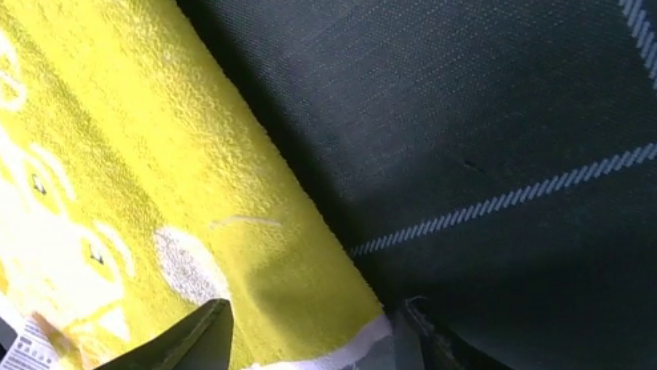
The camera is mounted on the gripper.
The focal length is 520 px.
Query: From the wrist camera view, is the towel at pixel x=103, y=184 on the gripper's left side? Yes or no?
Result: yes
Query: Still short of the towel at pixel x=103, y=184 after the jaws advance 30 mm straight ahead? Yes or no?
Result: yes
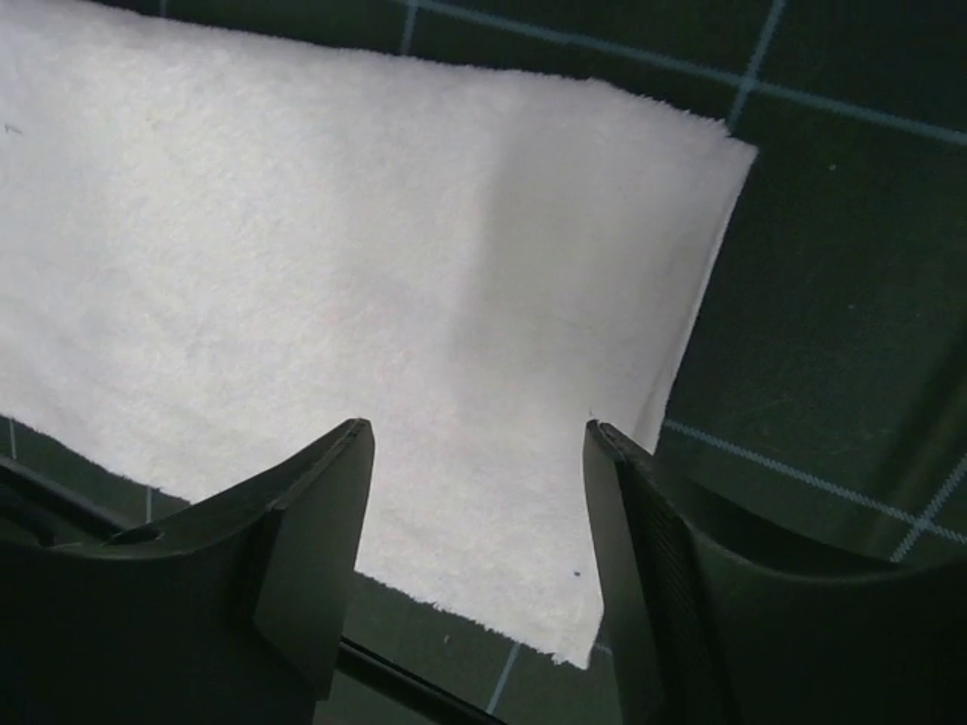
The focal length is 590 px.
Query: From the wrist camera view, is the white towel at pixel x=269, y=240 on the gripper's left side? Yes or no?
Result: yes
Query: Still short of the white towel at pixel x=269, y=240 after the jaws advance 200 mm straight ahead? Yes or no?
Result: no
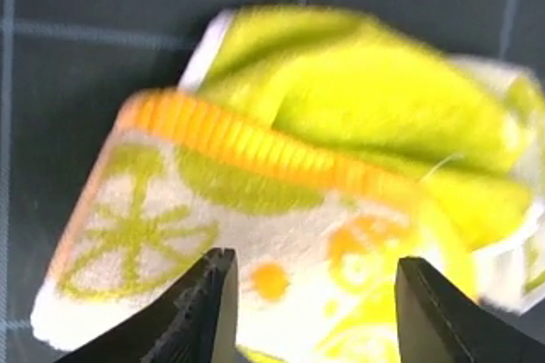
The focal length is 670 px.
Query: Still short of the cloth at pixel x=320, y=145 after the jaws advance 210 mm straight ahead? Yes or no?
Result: no
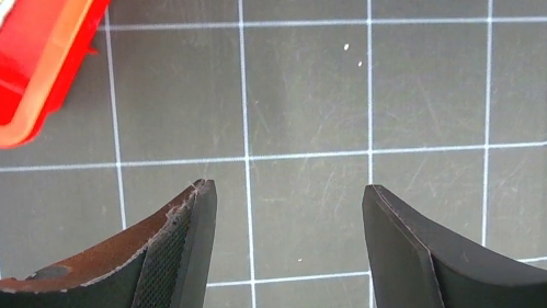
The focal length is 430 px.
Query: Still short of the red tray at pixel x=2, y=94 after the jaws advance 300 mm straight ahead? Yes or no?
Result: no
